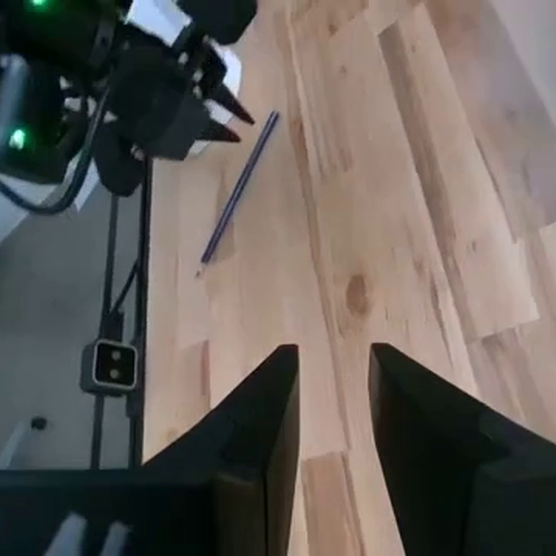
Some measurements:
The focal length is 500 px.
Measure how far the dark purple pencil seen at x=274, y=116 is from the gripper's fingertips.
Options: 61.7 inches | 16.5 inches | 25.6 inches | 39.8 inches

16.5 inches

